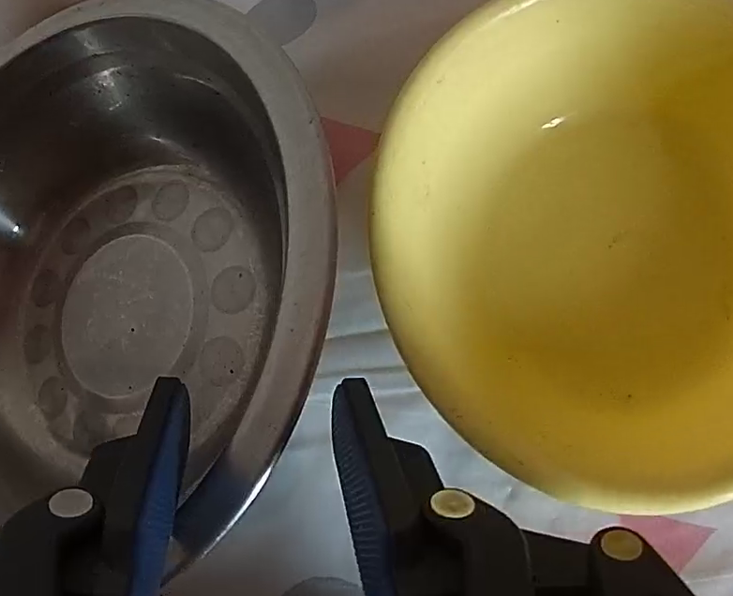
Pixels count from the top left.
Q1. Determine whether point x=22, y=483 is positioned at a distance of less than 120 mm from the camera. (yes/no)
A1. no

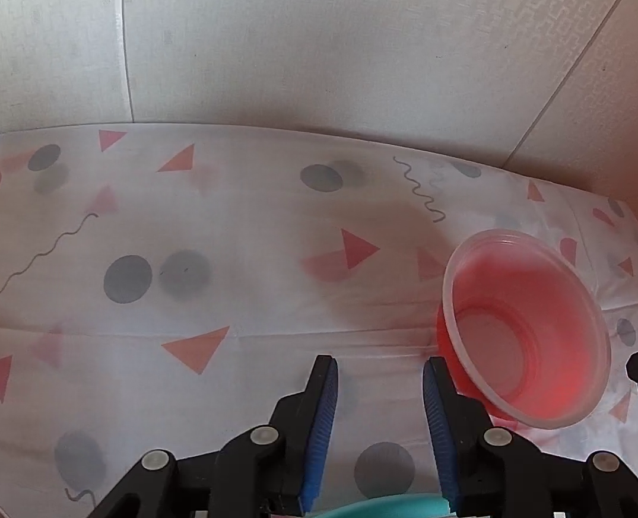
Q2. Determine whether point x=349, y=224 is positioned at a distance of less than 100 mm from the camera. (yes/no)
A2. no

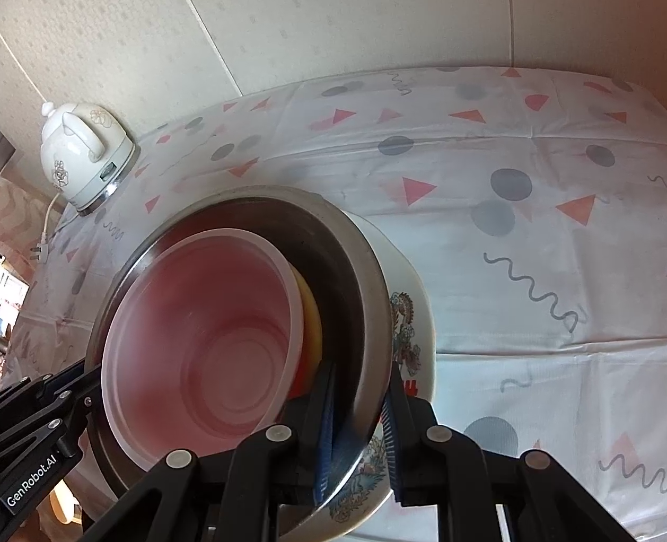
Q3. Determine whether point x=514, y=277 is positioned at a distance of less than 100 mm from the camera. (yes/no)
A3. no

